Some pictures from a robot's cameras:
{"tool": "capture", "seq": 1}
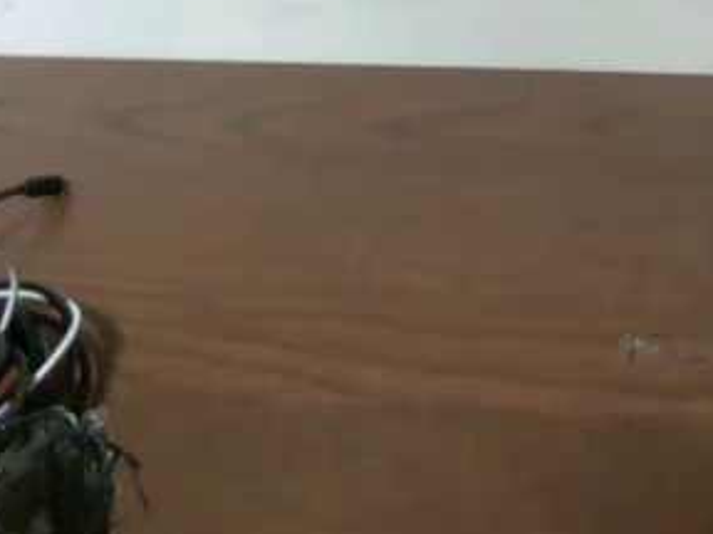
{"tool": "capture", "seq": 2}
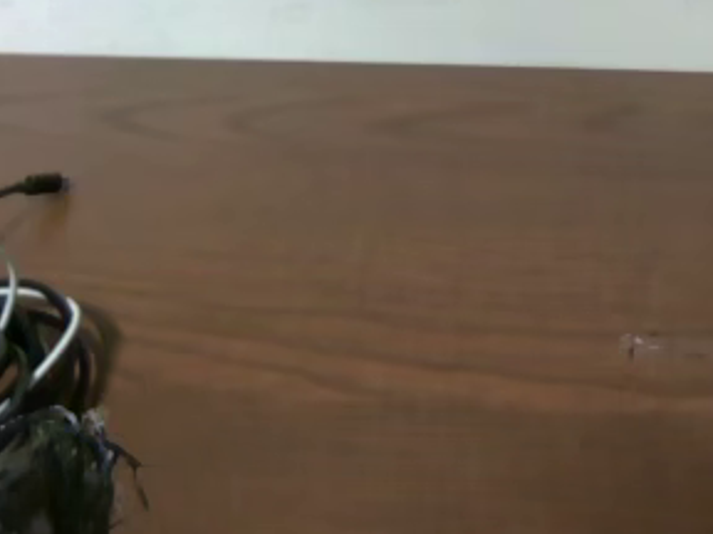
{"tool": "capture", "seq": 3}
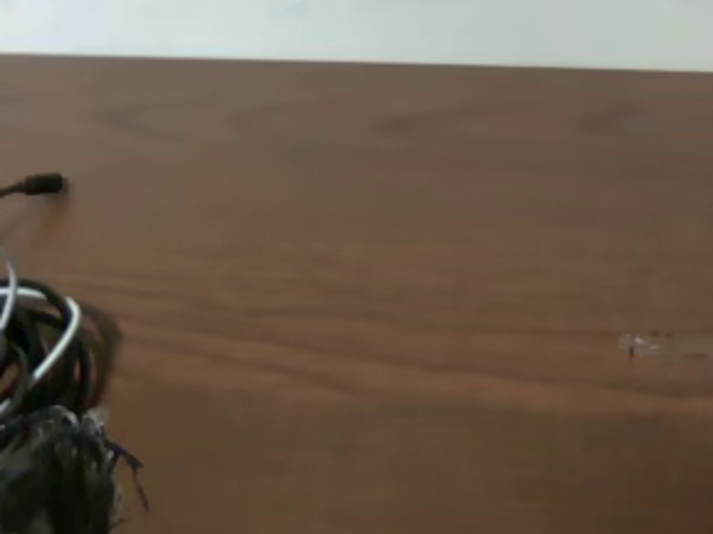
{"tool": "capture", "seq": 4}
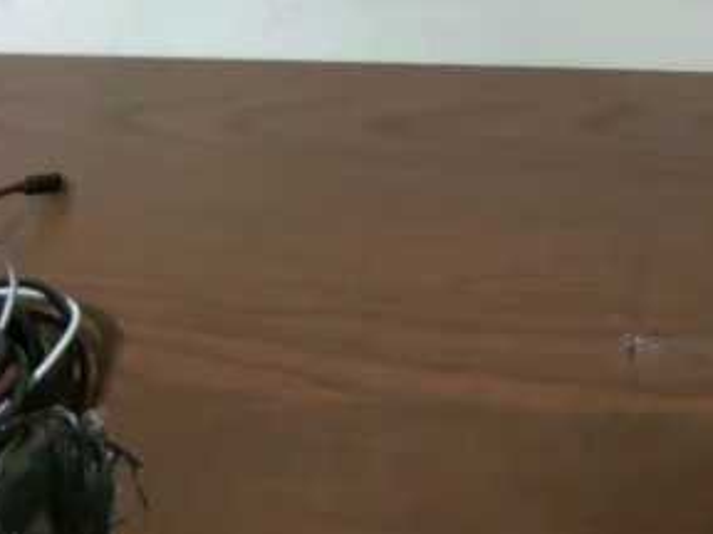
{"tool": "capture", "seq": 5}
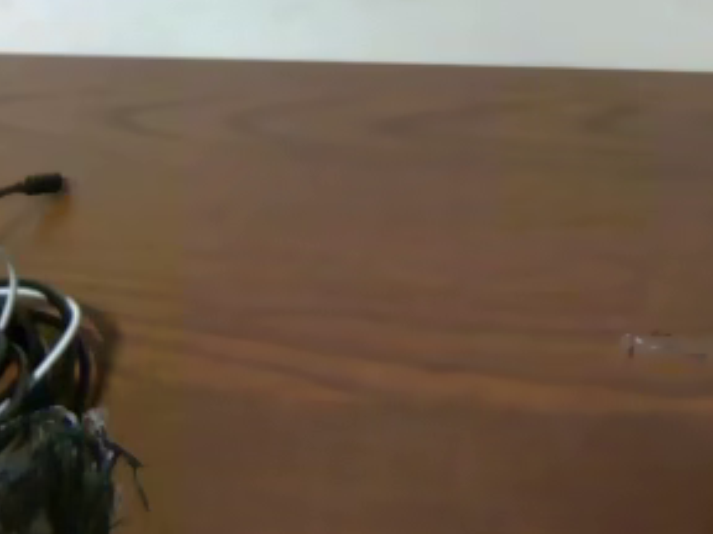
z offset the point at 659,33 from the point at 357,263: 4.8 inches.
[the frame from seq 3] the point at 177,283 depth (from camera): 16.3 inches.
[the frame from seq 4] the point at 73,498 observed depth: 3.8 inches.
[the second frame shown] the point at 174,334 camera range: 15.0 inches.
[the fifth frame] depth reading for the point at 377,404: 13.1 inches.
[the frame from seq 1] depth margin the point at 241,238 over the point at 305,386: 3.8 inches.
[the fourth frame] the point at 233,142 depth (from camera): 20.8 inches.
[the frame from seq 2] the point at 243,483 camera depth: 12.2 inches.
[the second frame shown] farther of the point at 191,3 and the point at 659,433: The point at 191,3.
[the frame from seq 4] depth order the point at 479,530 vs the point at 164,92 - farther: The point at 164,92.
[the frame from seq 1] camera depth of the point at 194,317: 15.4 inches.
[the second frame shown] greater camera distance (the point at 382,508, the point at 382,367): The point at 382,367.
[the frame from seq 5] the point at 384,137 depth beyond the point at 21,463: 16.7 inches.
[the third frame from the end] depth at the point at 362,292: 15.4 inches.
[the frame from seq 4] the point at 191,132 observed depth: 21.5 inches.
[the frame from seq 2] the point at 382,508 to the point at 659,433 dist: 4.3 inches.
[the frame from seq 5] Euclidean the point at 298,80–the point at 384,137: 4.6 inches.
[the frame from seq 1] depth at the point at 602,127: 19.7 inches.
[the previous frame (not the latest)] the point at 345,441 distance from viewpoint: 12.6 inches.
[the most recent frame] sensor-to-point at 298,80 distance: 23.6 inches.
